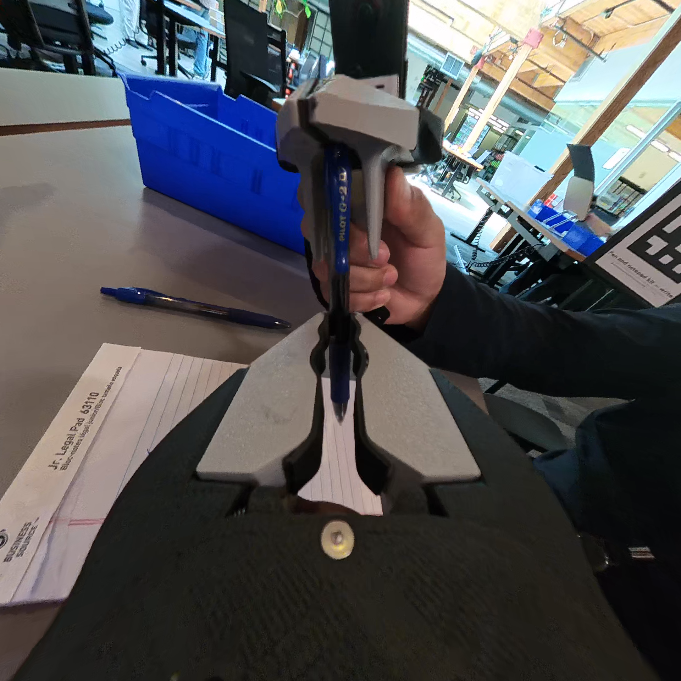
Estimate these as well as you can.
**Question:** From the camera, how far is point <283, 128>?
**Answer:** 8.6 cm

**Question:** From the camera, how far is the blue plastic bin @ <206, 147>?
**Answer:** 30.0 cm

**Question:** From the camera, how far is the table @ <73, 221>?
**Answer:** 25.8 cm

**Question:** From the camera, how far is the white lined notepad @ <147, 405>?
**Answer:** 17.2 cm

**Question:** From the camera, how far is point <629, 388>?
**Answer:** 29.6 cm

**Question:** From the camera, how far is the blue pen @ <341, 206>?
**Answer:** 10.6 cm

